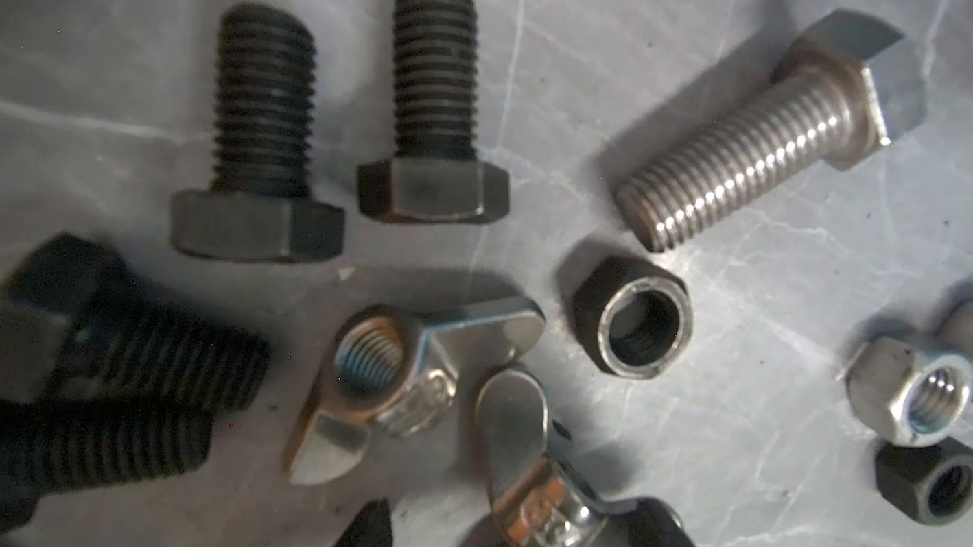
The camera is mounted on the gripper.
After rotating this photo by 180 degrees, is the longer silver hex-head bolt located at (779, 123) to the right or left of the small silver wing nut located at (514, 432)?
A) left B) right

A

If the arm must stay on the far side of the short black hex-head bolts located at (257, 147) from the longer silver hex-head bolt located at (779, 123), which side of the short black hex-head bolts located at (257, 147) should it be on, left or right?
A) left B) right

A

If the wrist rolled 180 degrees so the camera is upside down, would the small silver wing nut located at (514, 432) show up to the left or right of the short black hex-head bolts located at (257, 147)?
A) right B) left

B

